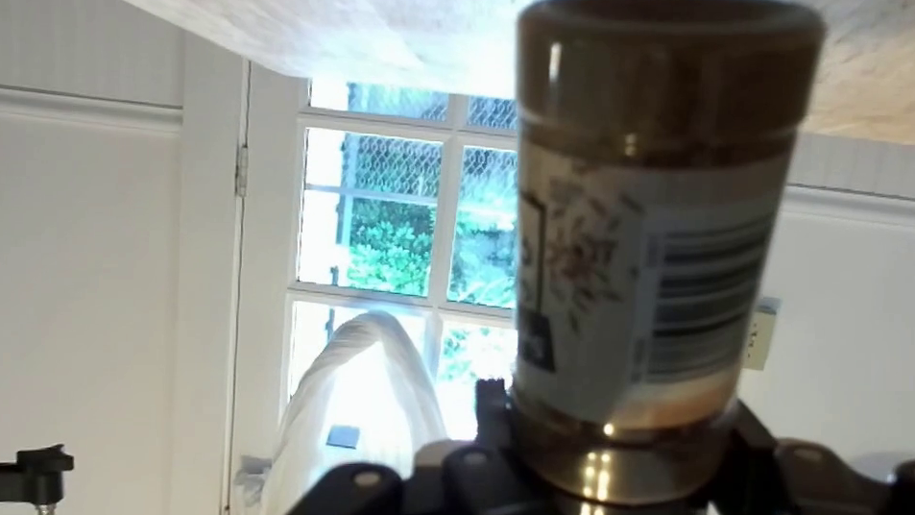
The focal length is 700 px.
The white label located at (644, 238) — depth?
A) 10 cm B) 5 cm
A
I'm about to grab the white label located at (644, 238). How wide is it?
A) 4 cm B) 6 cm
A
